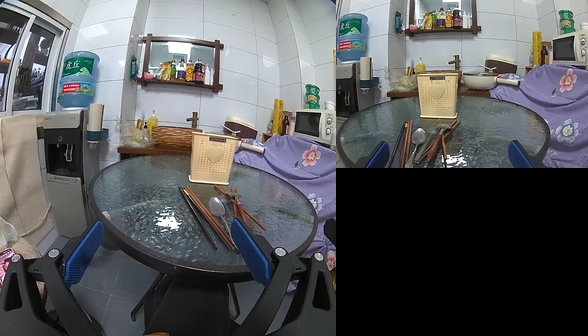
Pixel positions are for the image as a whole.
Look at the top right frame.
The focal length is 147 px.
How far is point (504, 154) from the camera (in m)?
0.290
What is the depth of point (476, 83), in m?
1.052
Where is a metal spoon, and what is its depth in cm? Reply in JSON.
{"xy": [416, 143], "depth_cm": 33.4}
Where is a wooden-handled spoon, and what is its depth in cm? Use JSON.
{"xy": [437, 142], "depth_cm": 32.3}
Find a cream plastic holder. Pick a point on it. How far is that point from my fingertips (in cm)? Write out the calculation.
Where the fingertips would meet: pixel (449, 138), depth ≈ 12.9 cm
Cream plastic holder: pixel (437, 95), depth ≈ 50.5 cm
Ahead = object depth − fingertip depth = 50.5 − 12.9 = 37.6 cm
Right of the fingertips ≈ -3.7 cm
Down from the fingertips ≈ -4.7 cm
Straight-line distance = √(ahead² + right² + down²) = √(37.6² + (-3.7)² + (-4.7)²) = 38.1 cm
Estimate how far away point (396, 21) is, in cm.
113.5
